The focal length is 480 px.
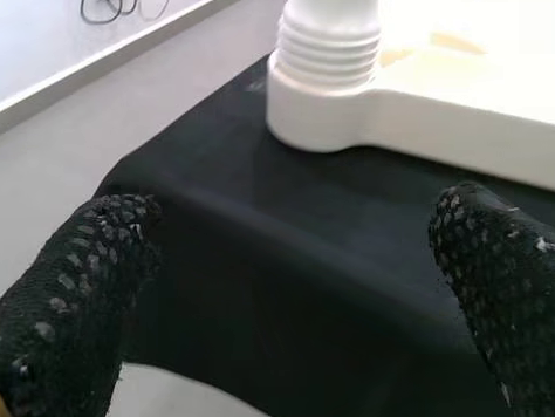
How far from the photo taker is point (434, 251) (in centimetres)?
10.2

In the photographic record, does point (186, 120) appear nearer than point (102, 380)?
No

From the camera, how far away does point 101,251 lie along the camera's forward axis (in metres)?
0.076

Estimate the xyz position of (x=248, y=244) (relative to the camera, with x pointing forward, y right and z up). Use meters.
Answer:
(0.205, -0.013, -0.015)

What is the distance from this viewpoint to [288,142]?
243 millimetres

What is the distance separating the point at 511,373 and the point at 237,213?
14.5cm

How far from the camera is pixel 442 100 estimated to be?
22.4 centimetres

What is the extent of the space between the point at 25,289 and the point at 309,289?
0.143 m

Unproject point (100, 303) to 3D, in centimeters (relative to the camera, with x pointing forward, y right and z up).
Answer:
(7.0, -2.7, -1.4)

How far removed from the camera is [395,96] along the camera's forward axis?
0.745 feet

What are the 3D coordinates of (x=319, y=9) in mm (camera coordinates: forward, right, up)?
(198, 18, 85)

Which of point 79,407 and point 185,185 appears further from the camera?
point 185,185

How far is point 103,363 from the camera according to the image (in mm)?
72

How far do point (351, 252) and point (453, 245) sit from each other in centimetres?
10.7

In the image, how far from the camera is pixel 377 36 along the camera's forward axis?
0.209 m

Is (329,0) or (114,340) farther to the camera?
(329,0)

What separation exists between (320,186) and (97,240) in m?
0.156

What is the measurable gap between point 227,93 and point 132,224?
0.200m

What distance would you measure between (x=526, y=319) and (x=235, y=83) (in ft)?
0.772

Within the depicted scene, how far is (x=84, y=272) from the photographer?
0.229 ft

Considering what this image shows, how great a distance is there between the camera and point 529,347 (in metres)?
0.072
